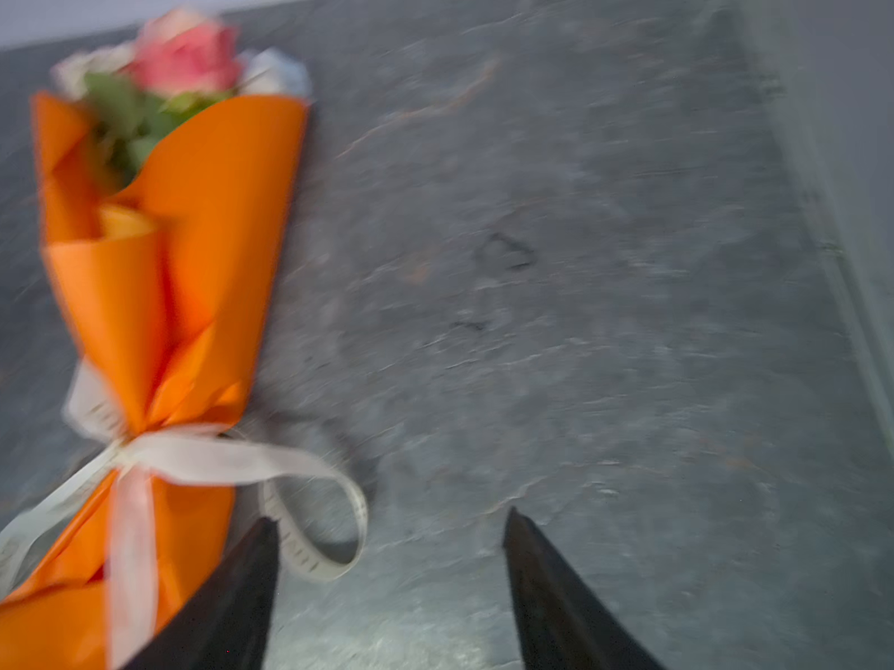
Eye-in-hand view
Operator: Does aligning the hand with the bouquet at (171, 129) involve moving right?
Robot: No.
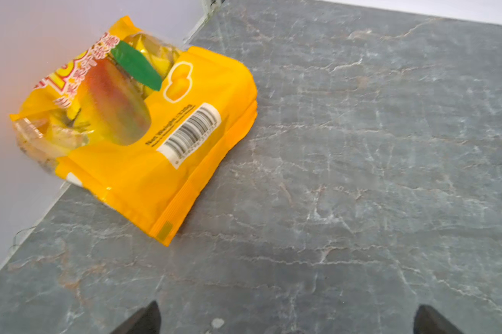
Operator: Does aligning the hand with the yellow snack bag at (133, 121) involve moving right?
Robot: No.
